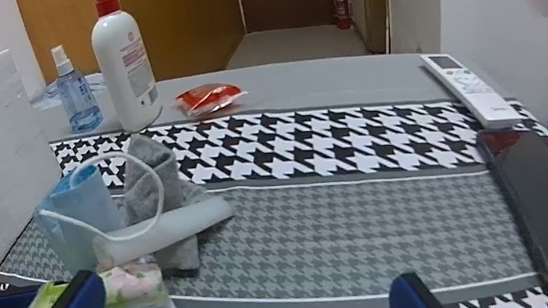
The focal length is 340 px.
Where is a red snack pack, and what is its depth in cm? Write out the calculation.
Location: (207, 98)
Edge pixels: (182, 107), (238, 87)
Apparent span = √((238 − 182)² + (107 − 87)²) = 59 px
Real span ≈ 7.3 cm
Depth = focal length × real span / apparent span = 340 × 7.3 / 59 = 42.1 cm
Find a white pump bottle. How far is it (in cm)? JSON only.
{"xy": [117, 41], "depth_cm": 34.7}
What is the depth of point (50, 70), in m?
1.522
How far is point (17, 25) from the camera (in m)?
1.308
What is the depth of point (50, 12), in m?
1.321
